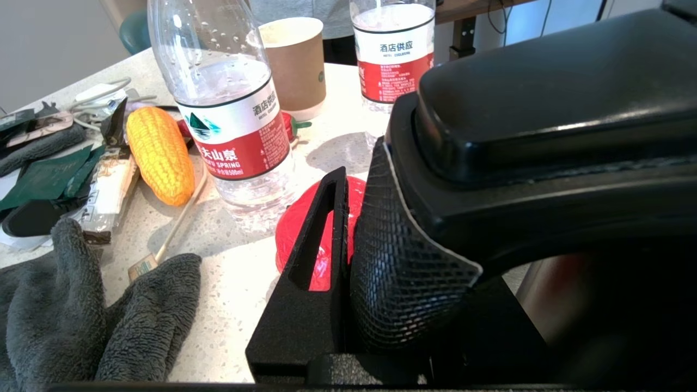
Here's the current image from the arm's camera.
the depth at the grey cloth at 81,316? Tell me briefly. Roughly 210 mm from the viewpoint.
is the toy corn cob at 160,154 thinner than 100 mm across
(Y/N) Y
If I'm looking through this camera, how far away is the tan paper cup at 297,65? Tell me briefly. Depth: 365 mm.
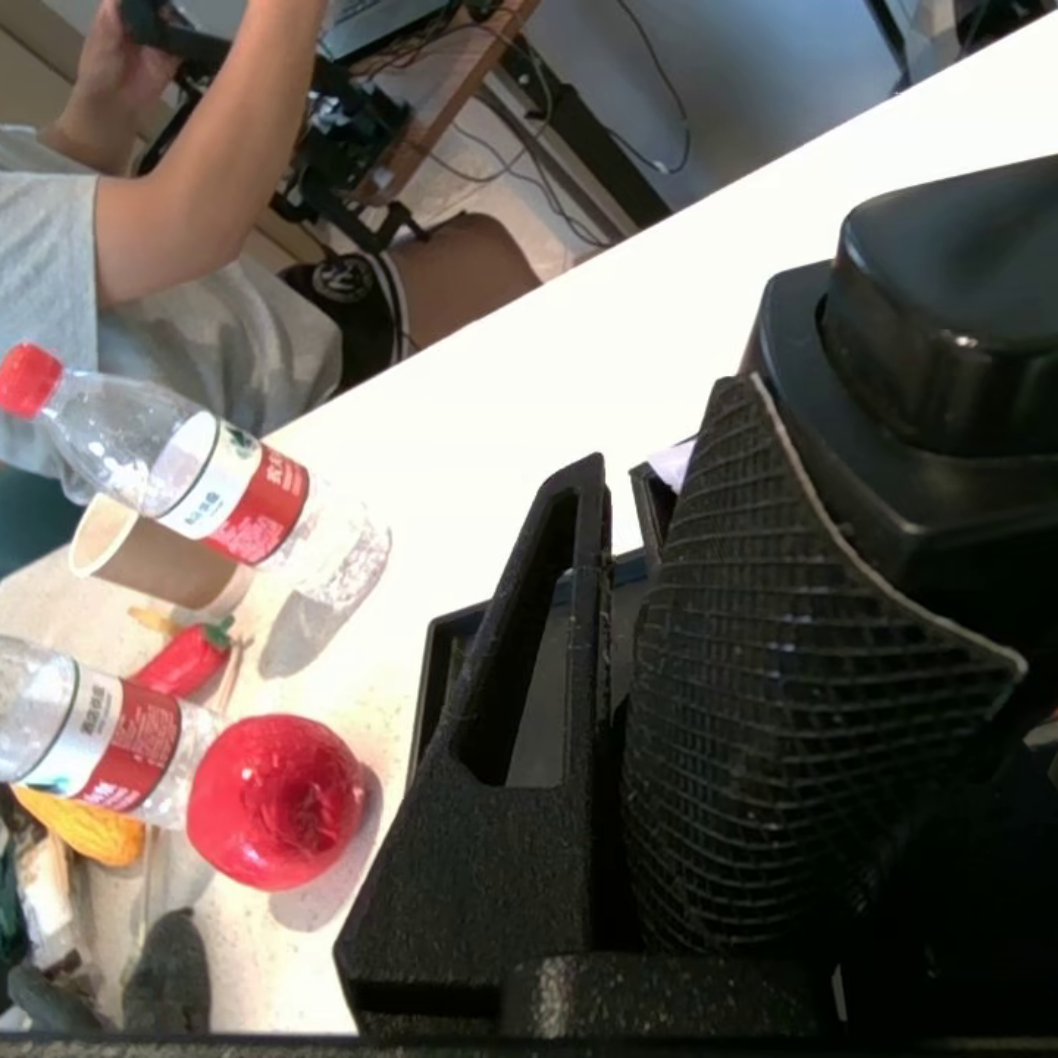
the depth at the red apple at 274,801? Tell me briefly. Roughly 422 mm from the viewpoint.
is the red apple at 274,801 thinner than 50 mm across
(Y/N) N
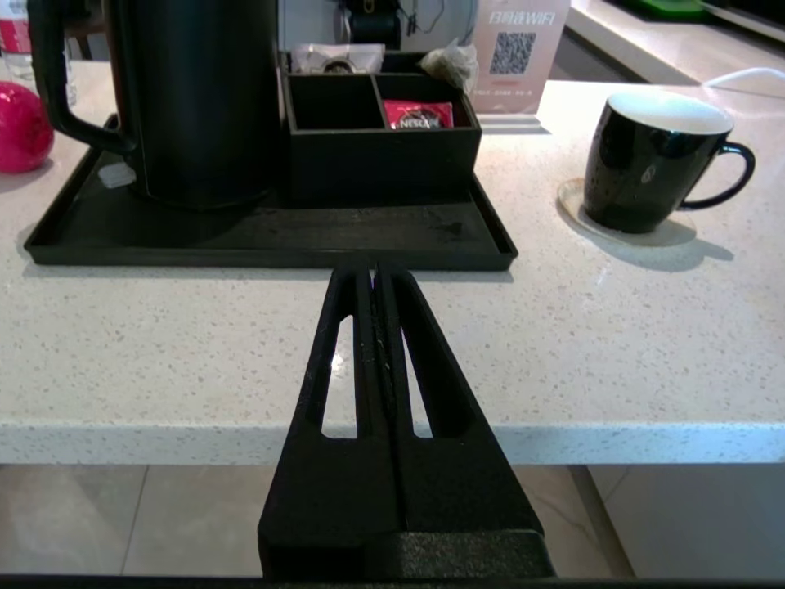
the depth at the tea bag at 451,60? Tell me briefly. Roughly 489 mm from the viewpoint.
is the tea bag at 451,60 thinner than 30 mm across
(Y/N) N
